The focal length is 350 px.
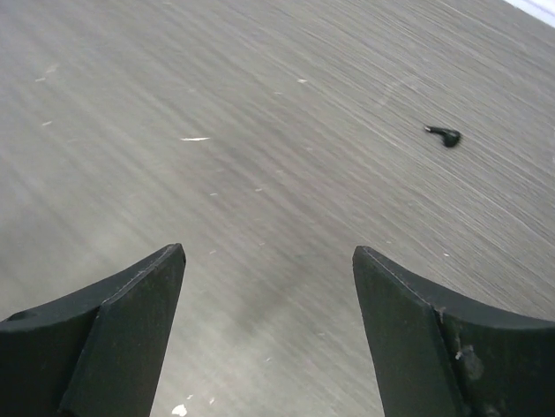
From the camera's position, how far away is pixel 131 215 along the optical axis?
1.056 feet

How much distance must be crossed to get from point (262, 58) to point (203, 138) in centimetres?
10.7

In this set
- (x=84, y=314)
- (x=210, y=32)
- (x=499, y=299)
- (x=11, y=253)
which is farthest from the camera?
(x=210, y=32)

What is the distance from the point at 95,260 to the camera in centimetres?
31.2

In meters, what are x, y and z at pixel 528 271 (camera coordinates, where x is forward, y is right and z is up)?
(0.295, 0.214, -0.054)

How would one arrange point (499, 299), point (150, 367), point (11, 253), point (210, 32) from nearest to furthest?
point (150, 367), point (499, 299), point (11, 253), point (210, 32)

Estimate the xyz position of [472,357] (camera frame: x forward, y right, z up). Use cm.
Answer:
(6.1, 3.5, -2.6)

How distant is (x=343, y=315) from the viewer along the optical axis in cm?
29.1

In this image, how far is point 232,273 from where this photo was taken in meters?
0.30

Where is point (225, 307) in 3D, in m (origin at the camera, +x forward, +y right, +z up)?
(0.297, -0.045, -0.085)

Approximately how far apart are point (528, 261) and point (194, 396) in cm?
30.3

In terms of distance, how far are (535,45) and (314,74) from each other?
226mm

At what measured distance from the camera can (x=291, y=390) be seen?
27.7 cm

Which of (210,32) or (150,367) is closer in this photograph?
(150,367)

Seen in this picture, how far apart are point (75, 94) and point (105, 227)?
153 millimetres

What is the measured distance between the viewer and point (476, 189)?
0.32 metres

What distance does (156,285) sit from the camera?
0.383 ft

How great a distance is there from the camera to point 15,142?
0.35 m

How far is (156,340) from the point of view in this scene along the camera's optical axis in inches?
4.60

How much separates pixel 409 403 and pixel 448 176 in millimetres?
274

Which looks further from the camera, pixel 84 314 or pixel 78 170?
pixel 78 170

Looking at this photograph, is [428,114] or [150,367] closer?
[150,367]

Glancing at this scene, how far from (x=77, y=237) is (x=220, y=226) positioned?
135 mm
